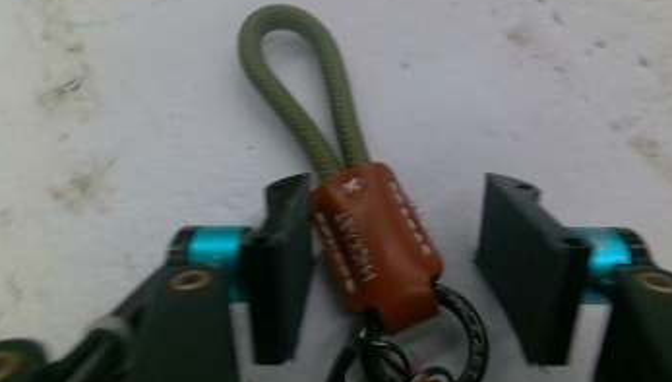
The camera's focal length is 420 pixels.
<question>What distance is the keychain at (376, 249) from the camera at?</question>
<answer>0.094 m</answer>
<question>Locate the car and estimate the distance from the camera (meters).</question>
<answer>not found</answer>
